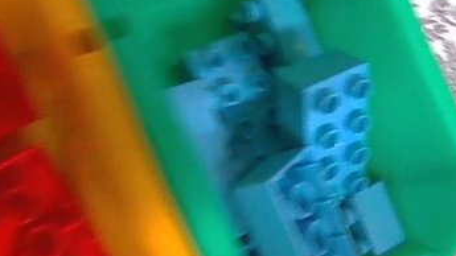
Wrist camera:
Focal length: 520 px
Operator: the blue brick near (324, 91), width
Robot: 3.6 cm
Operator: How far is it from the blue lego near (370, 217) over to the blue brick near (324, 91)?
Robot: 6.8 cm
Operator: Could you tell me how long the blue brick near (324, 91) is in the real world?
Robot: 5.2 cm
